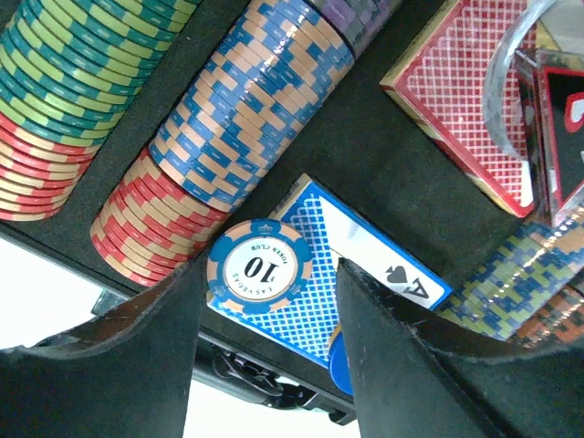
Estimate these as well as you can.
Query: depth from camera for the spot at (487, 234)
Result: 18.7 centimetres.
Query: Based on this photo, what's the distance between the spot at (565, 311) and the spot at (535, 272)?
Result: 4.7 centimetres.
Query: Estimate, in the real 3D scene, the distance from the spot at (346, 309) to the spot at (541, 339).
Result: 15.0 centimetres.
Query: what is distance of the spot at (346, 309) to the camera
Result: 12.2 centimetres.
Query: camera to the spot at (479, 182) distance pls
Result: 16.8 centimetres.
